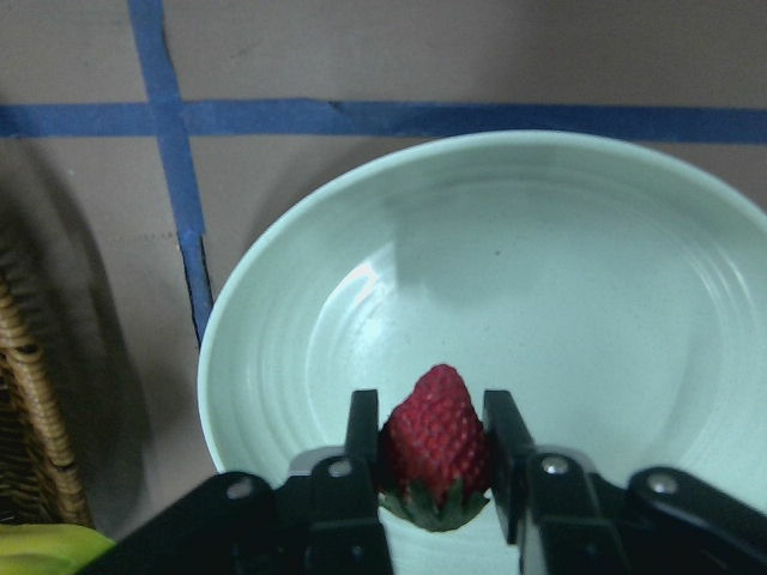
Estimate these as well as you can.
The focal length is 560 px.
Prompt: how far is the hand from the strawberry at the finger tips
A rough figure will do. Don't use digits.
Response: three centimetres

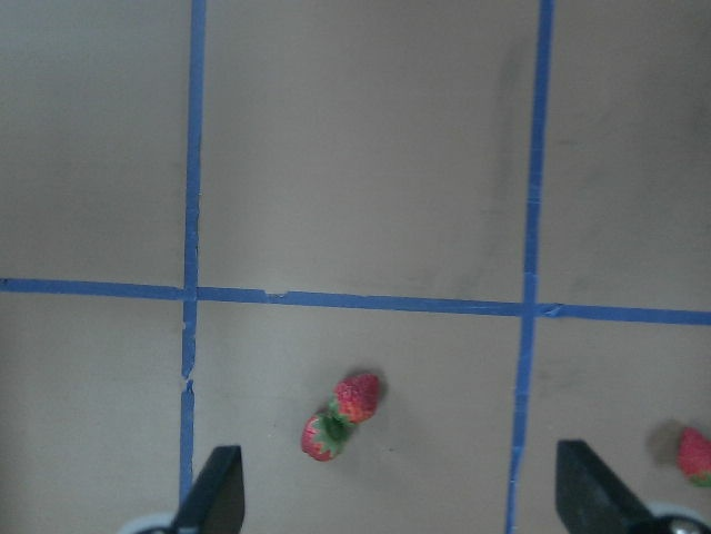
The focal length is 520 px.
Prompt: how far is the hand from the strawberry at 694,447 at the finger tips
A rough figure will do. Don't use digits.
Response: thirty centimetres

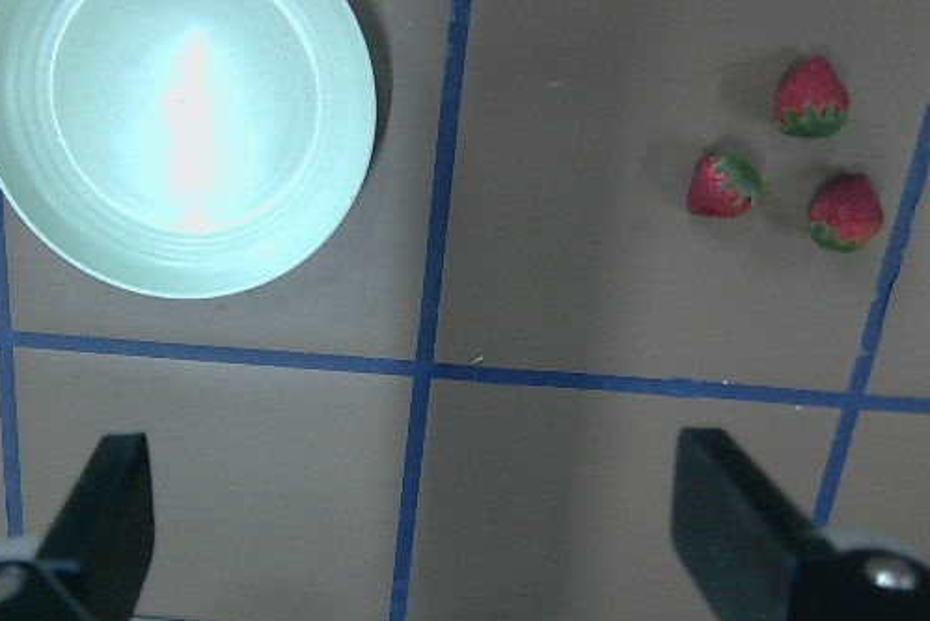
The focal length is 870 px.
Prompt: how far is the hand from the strawberry at 811,99 at the finger tips
A rough figure will do. Don't use digits.
Response: thirty-three centimetres

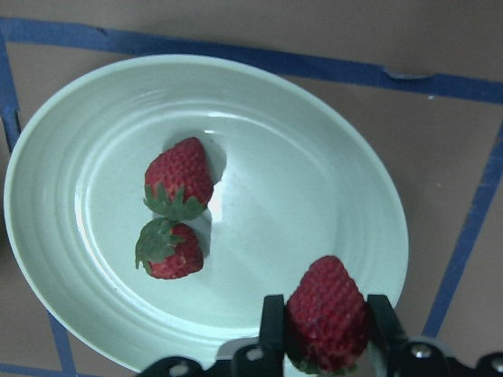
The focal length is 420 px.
Prompt: how far is the hand from the strawberry at 327,312 at the finger tips
A rough figure will do. Don't use digits.
Response: three centimetres

